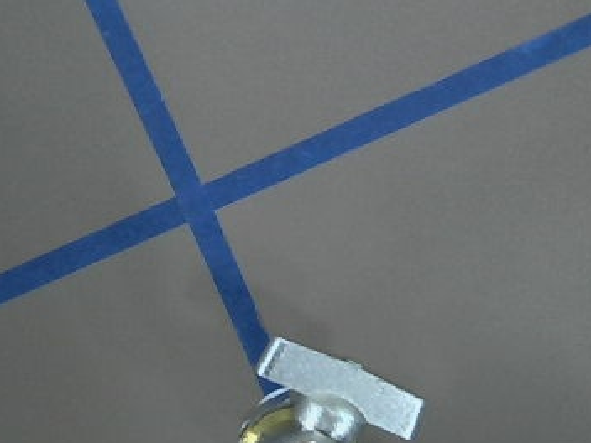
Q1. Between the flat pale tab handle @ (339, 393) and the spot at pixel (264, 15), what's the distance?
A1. ~128 millimetres

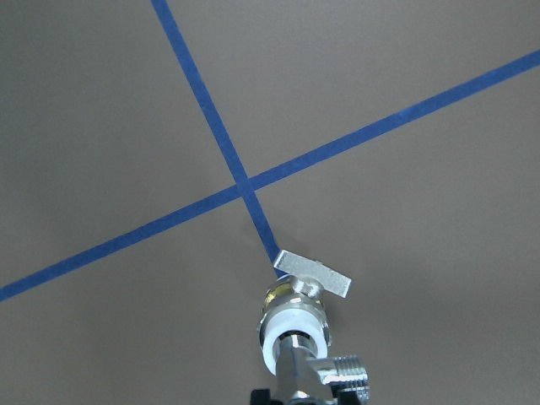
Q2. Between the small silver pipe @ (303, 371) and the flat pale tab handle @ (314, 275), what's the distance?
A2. ~79 millimetres

